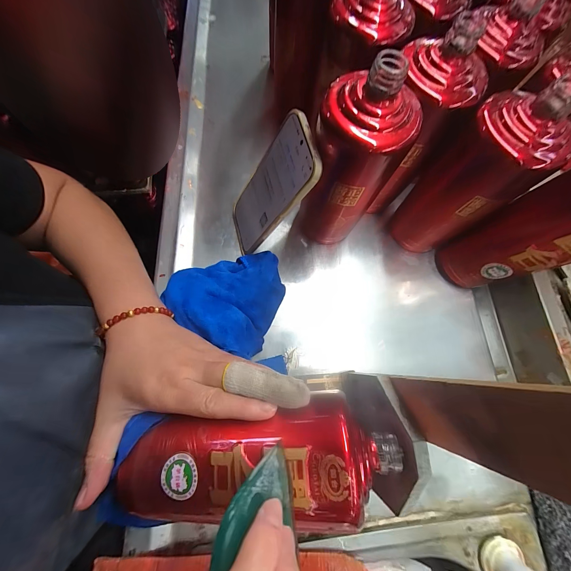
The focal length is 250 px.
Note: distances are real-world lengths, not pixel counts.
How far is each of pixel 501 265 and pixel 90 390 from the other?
420 mm

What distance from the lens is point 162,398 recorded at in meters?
0.185

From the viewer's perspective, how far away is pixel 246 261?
31.8 cm

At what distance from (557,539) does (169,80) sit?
3.843 ft

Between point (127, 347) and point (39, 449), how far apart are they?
84 mm

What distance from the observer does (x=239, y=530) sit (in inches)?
4.47

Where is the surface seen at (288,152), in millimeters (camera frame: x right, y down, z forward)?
(2, -128, 242)

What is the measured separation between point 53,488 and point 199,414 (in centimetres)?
12.3

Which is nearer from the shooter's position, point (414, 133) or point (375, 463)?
point (375, 463)

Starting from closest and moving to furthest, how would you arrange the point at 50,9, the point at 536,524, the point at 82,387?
the point at 82,387 < the point at 536,524 < the point at 50,9

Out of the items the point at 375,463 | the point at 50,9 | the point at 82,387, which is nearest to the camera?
the point at 375,463

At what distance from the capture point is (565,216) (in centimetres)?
23.2

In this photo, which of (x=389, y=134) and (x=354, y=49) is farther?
(x=354, y=49)

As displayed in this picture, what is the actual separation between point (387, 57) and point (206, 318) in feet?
0.860

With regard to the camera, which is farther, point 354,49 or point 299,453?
point 354,49

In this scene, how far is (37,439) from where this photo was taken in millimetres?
178

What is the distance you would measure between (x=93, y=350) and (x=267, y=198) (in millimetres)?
239

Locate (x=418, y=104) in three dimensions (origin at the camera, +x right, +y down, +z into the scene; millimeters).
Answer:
(109, -148, 206)

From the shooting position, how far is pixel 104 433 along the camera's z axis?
18.9 cm

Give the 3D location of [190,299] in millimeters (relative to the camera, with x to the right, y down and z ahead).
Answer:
(-104, 16, 273)

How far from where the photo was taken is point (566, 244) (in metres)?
0.227

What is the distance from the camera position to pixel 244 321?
0.917 feet

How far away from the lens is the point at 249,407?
17.5 centimetres
